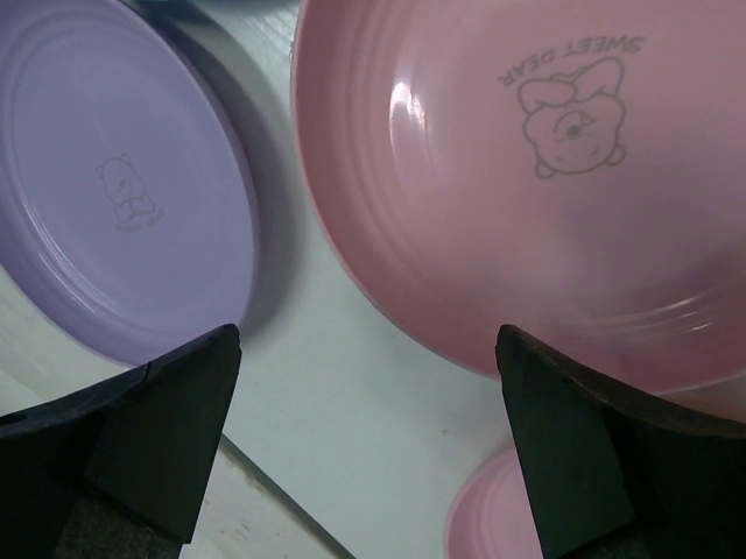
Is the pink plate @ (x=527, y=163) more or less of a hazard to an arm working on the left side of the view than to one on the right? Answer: less
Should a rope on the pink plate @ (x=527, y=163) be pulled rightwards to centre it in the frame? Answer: no
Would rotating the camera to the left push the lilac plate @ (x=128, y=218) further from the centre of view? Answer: no
